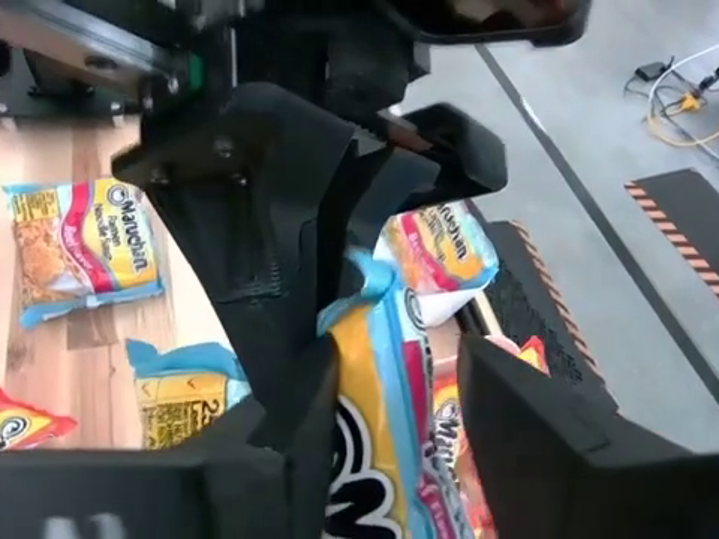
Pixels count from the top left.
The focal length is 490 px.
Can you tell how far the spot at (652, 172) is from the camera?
Looks like 2.17 meters.
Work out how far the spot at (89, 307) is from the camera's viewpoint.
I'd say 0.42 meters.
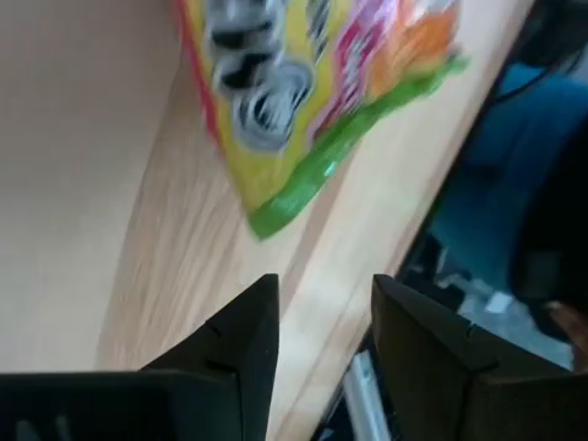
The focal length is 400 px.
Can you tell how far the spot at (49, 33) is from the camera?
Looks like 0.08 meters.
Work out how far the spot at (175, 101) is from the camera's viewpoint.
I'd say 0.11 meters.
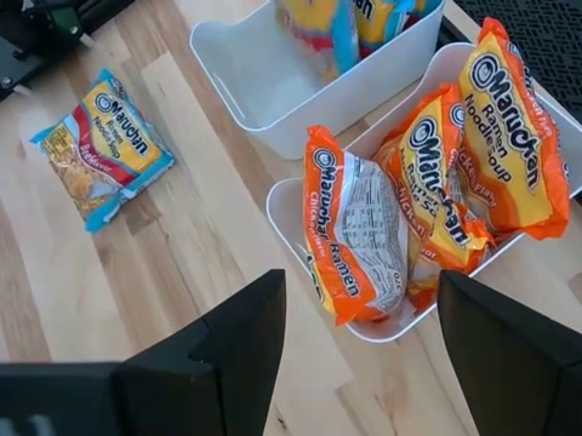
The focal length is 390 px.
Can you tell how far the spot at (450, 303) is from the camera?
Looks like 0.09 meters.
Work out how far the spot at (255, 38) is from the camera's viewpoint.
I'd say 0.40 meters.
